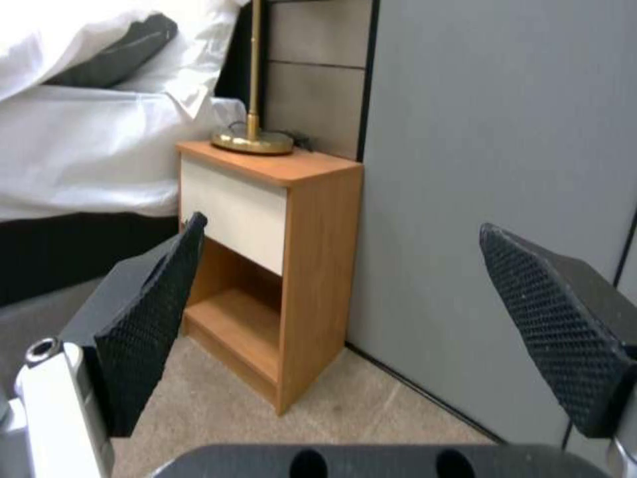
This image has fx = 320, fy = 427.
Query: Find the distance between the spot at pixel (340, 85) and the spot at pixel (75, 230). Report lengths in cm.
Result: 68.7 centimetres
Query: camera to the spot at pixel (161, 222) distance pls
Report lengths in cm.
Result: 90.4 centimetres
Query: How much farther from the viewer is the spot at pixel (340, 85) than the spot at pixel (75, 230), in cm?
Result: 13.7 centimetres
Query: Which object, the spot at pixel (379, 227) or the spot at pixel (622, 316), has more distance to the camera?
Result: The spot at pixel (379, 227)
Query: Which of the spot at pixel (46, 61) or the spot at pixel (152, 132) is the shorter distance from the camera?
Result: The spot at pixel (46, 61)
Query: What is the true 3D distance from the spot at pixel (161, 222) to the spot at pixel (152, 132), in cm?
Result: 20.5 centimetres
